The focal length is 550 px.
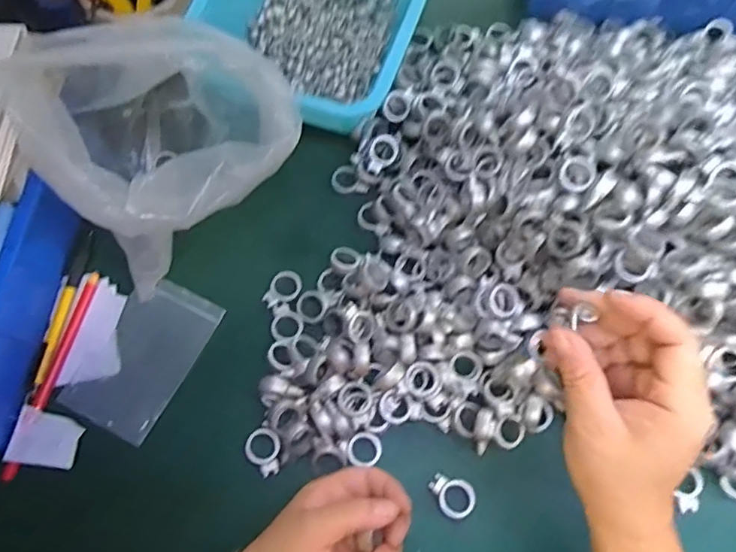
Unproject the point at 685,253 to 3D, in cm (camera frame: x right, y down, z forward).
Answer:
(22.8, -1.6, 39.8)

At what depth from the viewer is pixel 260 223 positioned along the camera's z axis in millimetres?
486

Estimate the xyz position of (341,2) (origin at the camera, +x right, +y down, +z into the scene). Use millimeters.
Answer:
(-28, -286, 575)

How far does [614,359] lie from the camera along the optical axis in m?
0.312

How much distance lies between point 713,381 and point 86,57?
1.641 ft

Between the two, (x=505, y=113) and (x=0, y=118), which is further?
(x=505, y=113)

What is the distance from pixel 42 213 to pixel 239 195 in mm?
166

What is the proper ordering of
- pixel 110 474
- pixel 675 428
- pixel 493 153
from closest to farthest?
pixel 675 428, pixel 110 474, pixel 493 153

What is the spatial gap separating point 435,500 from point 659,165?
0.974ft

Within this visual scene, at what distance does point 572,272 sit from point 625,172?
0.322 ft

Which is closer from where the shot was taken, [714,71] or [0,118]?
[0,118]

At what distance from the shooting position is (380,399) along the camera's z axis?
0.427 meters

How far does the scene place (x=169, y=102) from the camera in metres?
0.503

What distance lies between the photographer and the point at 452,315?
433 millimetres

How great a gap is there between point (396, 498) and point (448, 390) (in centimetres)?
10.0

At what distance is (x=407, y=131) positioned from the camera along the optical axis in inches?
20.09

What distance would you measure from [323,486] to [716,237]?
12.79 inches

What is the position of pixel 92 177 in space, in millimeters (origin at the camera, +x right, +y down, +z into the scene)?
(-175, -63, 346)

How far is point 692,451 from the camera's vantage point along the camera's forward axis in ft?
0.884

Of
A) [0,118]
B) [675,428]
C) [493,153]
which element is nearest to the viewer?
[675,428]

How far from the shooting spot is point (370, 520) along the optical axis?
33.8 centimetres

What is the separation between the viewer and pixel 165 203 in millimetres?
360

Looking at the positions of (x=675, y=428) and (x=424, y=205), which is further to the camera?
(x=424, y=205)
